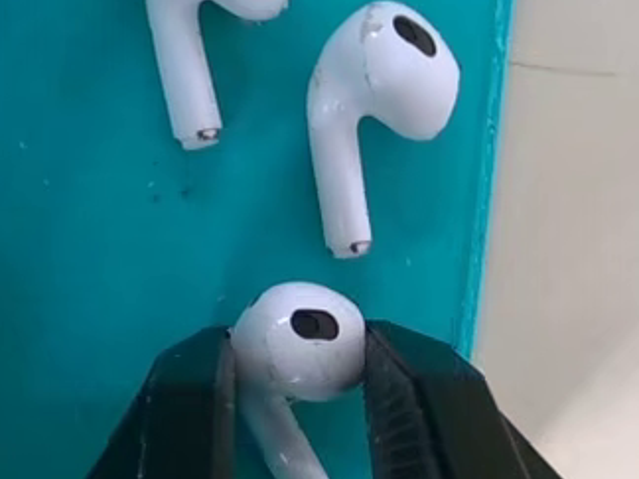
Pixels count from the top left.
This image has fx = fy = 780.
From the lens, pixel (109, 217) is about 11.2 centimeters away.
Straight-line distance, pixel (334, 324) to pixel (428, 409): 2.6 centimeters.
In this image, the depth of pixel (334, 324) is roughly 9.8 centimeters.
In this image, the depth of pixel (444, 257) is roughly 12.0 centimeters.
Pixel (428, 409) lies at roughly 7.4 centimeters from the camera.
In camera coordinates, pixel (148, 253) has a depth of 11.3 centimeters.
Pixel (354, 129) lies at roughly 10.9 centimeters from the camera.
Relative to the camera, pixel (634, 225) sits at a depth of 12.7 centimeters.
